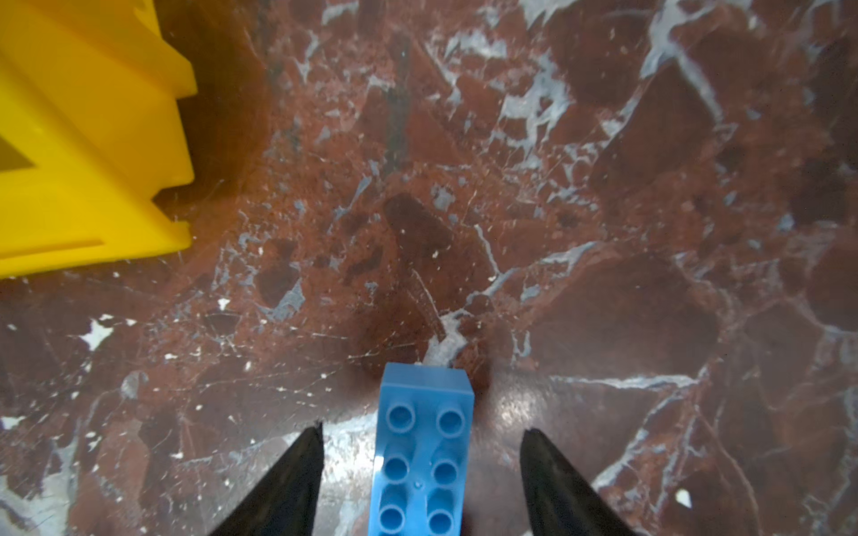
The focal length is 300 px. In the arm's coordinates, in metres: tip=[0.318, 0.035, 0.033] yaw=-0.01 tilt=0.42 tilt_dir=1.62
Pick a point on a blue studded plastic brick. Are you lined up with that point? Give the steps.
Blue studded plastic brick: pixel (427, 395)
Spot straight below the gripper: (414, 431)
Error right in the picture ≈ 0.004 m
Error up in the picture ≈ 0.012 m
Picture right, in the arm's axes = (cos(yaw), sin(yaw)) = (cos(-0.01), sin(-0.01)) = (1.000, -0.010)
Picture up, in the arm's axes = (-sin(yaw), cos(yaw)) = (0.010, 1.000)
Move = error right × picture right + error up × picture up = 0.004 × (1.000, -0.010) + 0.012 × (0.010, 1.000) = (0.004, 0.012) m
Goal = tip + move = (0.318, 0.035) + (0.004, 0.012) = (0.322, 0.047) m
Distance to move = √(0.004² + 0.012²) = 0.013 m
Lined up (within 0.02 m)? 0.013 < 0.02, so yes
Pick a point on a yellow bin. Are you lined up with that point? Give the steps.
Yellow bin: pixel (94, 77)
Spot straight below the gripper: (414, 431)
Error right in the picture ≈ -0.081 m
Error up in the picture ≈ 0.098 m
Picture right, in the arm's axes = (cos(yaw), sin(yaw)) = (cos(-0.01), sin(-0.01)) = (1.000, -0.010)
Picture up, in the arm's axes = (-sin(yaw), cos(yaw)) = (0.010, 1.000)
Move = error right × picture right + error up × picture up = -0.081 × (1.000, -0.010) + 0.098 × (0.010, 1.000) = (-0.080, 0.099) m
Goal = tip + move = (0.318, 0.035) + (-0.080, 0.099) = (0.238, 0.134) m
Distance to move = √((-0.080)² + 0.099²) = 0.127 m
Lined up (within 0.02 m)? 0.127 ≥ 0.02, so no
